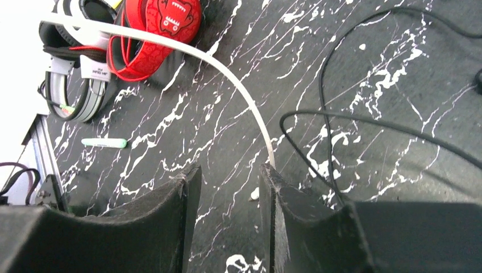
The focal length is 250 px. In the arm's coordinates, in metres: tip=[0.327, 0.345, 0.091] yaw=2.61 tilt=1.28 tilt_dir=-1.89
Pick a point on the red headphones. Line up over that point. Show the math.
Red headphones: at (167, 18)
Going straight down, the gripper lands at: (281, 183)
Gap right in the image ~ -0.094 m
Gap up in the image ~ 0.180 m
Image right, in the arm's axes = (cos(yaw), sin(yaw)) = (cos(2.61), sin(2.61)) = (-0.862, 0.507)
Image up, in the arm's axes = (-sin(yaw), cos(yaw)) = (-0.507, -0.862)
Move = gap right * image right + gap up * image up = -0.094 * (-0.862, 0.507) + 0.180 * (-0.507, -0.862) = (-0.010, -0.203) m
Target = tip + move = (0.327, 0.345) + (-0.010, -0.203) = (0.317, 0.142) m
Distance to move = sqrt((-0.010)**2 + (-0.203)**2) = 0.203 m
Lined up before moving (within 0.02 m)? 0.203 >= 0.02, so no
